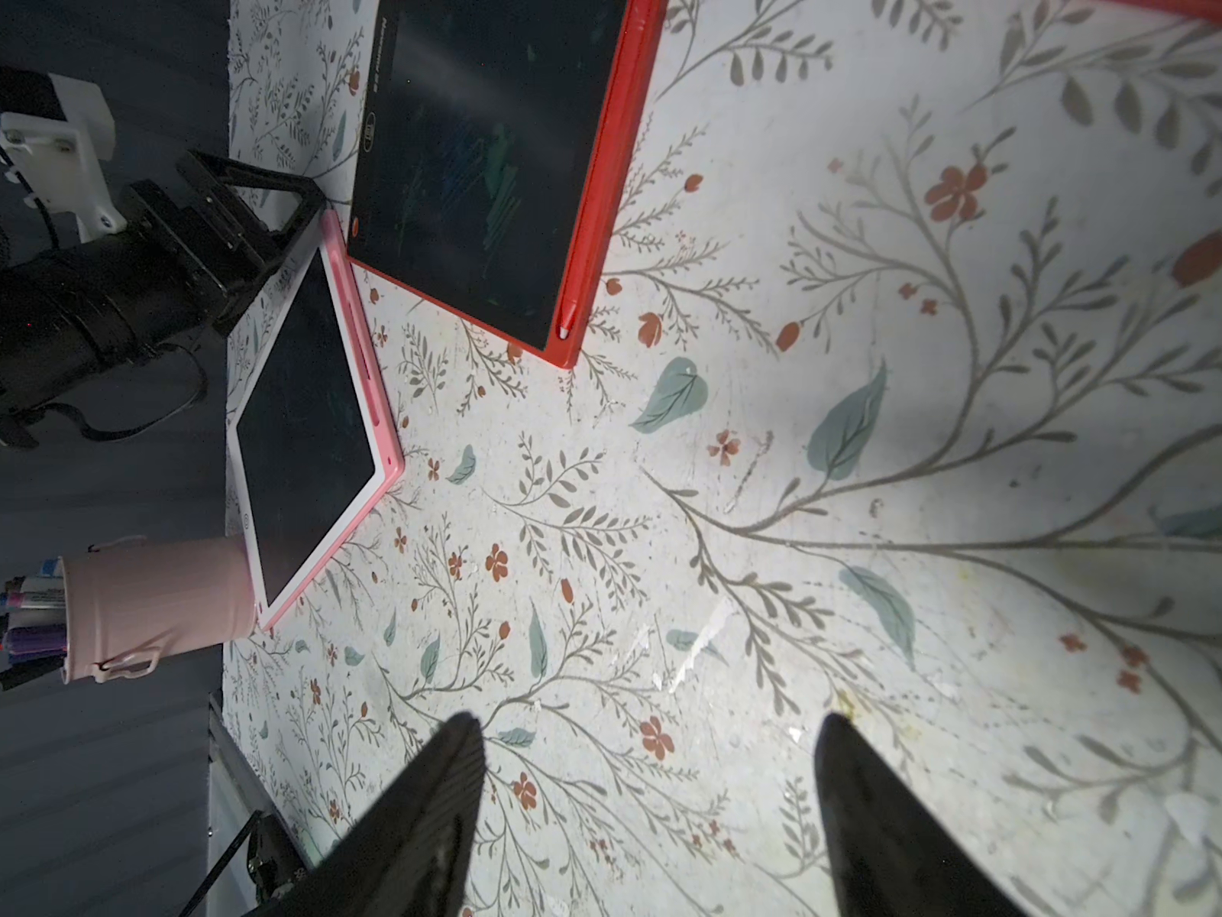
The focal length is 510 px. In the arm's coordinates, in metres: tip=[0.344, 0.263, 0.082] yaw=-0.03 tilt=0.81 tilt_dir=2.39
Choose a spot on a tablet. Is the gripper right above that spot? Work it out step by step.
Tablet: at (315, 453)
Where the gripper would land: (802, 644)
Gap right in the image: about -0.350 m
Gap up in the image: about 0.058 m
Image right, in the arm's axes = (cos(yaw), sin(yaw)) = (cos(-0.03), sin(-0.03)) = (1.000, -0.030)
Image up, in the arm's axes = (-sin(yaw), cos(yaw)) = (0.030, 1.000)
Move = gap right * image right + gap up * image up = -0.350 * (1.000, -0.030) + 0.058 * (0.030, 1.000) = (-0.348, 0.069) m
Goal = tip + move = (0.344, 0.263) + (-0.348, 0.069) = (-0.004, 0.332) m
Distance to move = sqrt((-0.348)^2 + 0.069^2) = 0.355 m
Lined up (within 0.02 m)? 0.355 >= 0.02, so no
